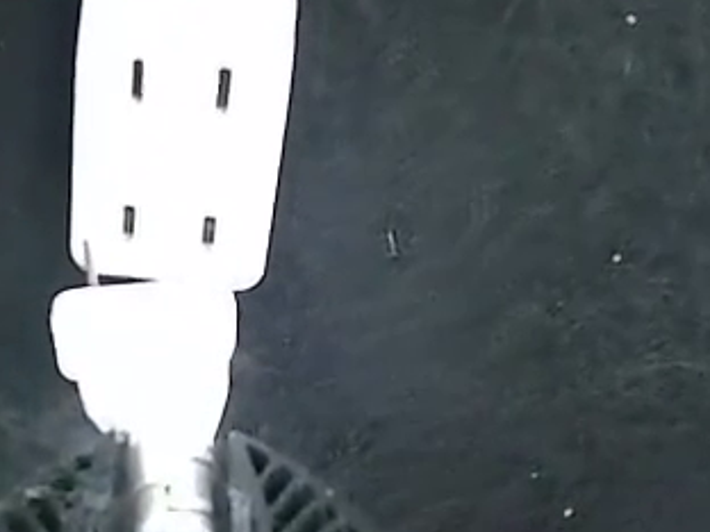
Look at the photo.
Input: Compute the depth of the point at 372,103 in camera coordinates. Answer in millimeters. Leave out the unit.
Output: 159
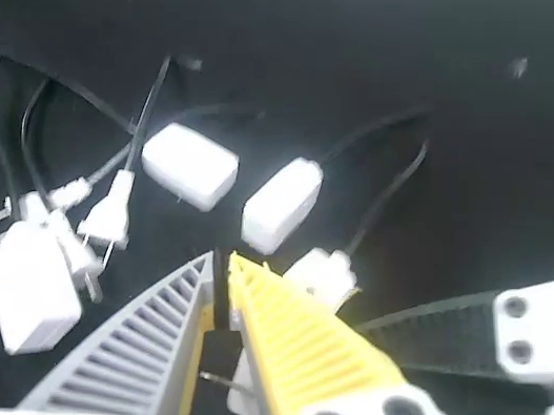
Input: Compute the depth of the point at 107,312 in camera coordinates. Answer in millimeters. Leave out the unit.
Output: 226
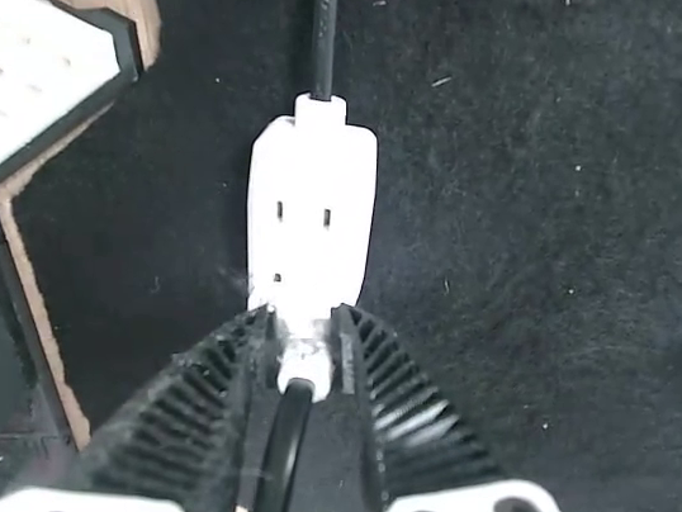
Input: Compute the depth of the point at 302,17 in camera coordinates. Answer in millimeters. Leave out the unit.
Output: 131
